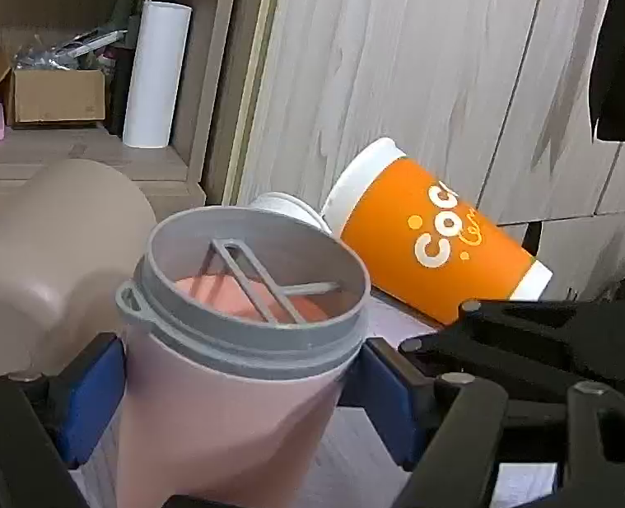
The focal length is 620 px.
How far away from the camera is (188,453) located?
14.1 centimetres

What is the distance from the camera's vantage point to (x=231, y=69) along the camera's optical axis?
2.110ft

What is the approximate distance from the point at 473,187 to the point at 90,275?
2.313 feet

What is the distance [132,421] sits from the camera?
0.483 ft

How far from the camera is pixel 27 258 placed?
202 mm

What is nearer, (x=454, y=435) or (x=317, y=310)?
(x=454, y=435)

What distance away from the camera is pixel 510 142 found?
83.5 centimetres

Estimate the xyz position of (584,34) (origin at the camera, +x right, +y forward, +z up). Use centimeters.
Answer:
(41.0, 80.4, 31.2)

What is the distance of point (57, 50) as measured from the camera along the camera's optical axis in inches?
28.34

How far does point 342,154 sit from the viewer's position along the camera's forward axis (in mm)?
710

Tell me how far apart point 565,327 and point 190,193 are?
55.8 cm

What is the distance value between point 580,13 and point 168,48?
0.58 meters

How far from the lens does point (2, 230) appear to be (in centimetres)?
21.1

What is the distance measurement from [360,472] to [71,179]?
180 mm

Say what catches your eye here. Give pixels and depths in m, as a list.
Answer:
- tan cup [39, 274]: 0.200 m

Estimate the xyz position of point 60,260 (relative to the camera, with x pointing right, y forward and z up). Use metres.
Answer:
(-0.091, 0.211, -0.003)

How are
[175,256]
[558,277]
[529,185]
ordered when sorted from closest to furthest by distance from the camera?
1. [175,256]
2. [529,185]
3. [558,277]

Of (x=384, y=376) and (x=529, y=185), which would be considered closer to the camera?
(x=384, y=376)
